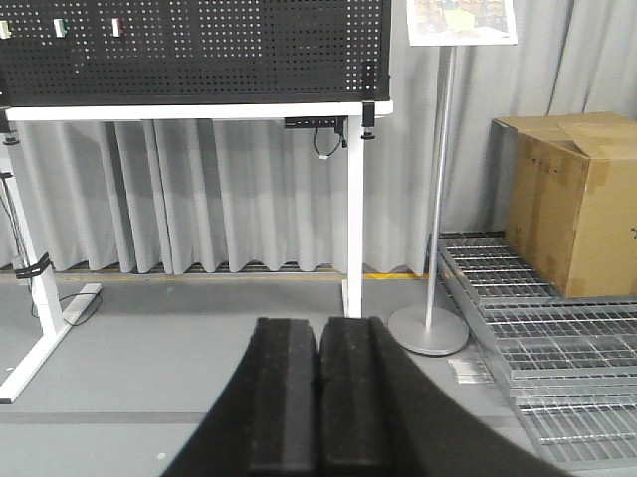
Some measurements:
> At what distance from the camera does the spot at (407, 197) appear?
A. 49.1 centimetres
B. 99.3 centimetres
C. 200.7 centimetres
C
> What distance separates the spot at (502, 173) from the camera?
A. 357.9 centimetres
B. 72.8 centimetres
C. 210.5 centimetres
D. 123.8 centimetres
C
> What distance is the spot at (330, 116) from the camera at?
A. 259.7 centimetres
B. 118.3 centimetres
B
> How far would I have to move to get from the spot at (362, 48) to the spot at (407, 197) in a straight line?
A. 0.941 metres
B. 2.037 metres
A
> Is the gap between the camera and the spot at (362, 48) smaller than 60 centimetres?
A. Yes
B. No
B
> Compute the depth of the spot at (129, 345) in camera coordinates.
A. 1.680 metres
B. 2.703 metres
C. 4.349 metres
A
